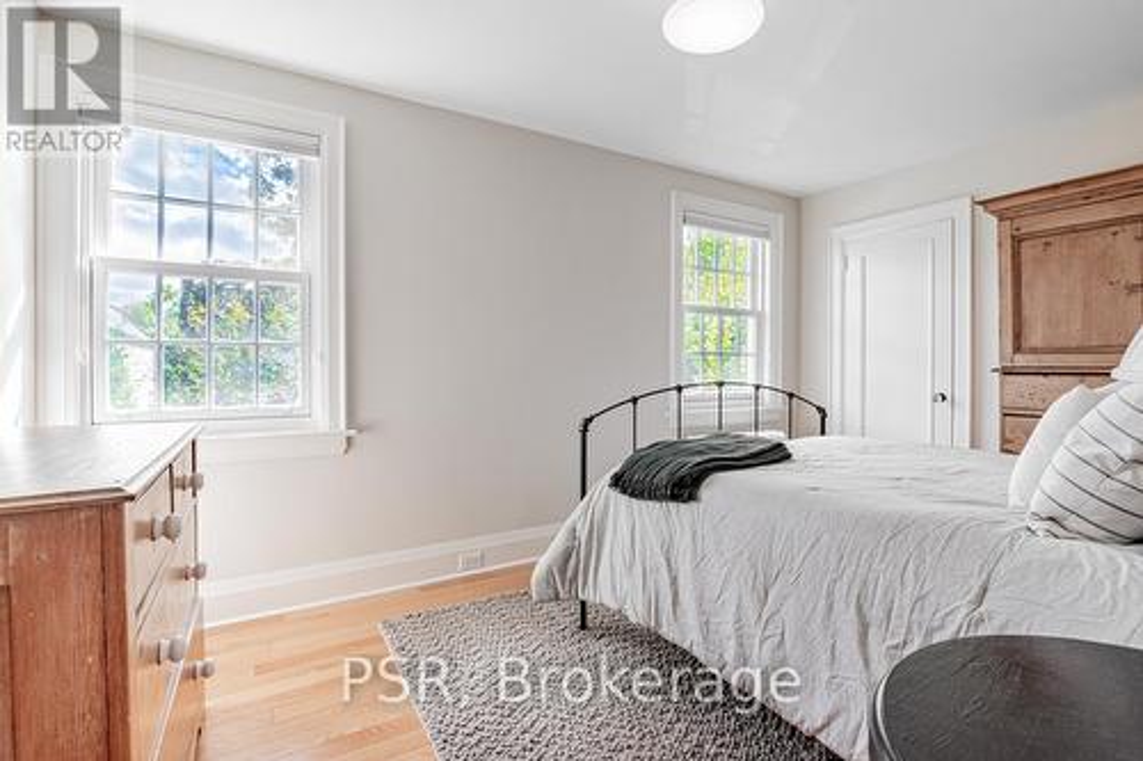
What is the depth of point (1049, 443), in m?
1.432
